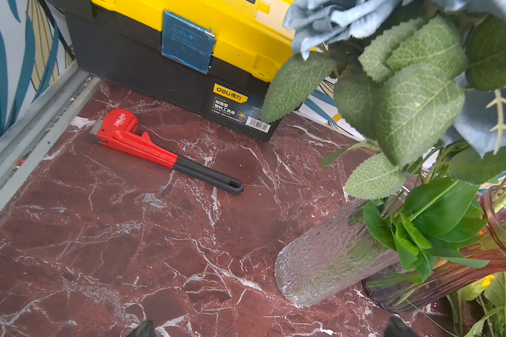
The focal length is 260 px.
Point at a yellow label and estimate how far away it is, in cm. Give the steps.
Position in the image: (219, 88)
Edges: (214, 87), (246, 101)
Size in the image = sqrt((246 - 214)^2 + (101 - 87)^2) = 35 px
True size ≈ 5.3 cm
Depth = focal length * true size / size in the image = 260 * 5.3 / 35 = 39.4 cm
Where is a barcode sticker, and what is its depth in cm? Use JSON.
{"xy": [252, 122], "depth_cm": 44.8}
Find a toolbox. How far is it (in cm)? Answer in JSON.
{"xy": [176, 28], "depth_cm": 32.4}
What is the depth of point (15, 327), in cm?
24.3
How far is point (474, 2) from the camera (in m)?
0.09
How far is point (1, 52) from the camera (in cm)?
32.3
